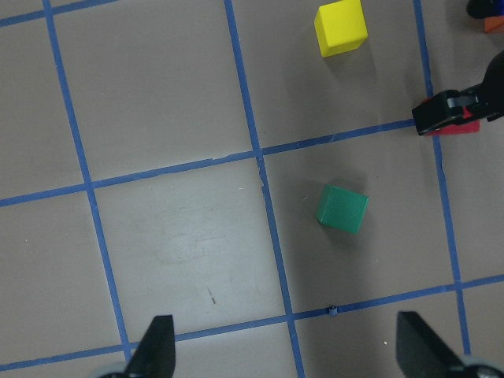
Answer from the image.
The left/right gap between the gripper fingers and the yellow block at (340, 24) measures 3.5 inches right.
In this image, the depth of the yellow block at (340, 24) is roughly 17.1 inches.
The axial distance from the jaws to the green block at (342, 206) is 11.6 inches.
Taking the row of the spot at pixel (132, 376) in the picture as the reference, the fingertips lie above it.
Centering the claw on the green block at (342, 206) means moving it 3.7 inches right and 0.2 inches up.
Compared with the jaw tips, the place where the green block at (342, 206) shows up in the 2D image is higher.
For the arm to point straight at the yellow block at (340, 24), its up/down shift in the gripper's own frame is 8.8 inches up.
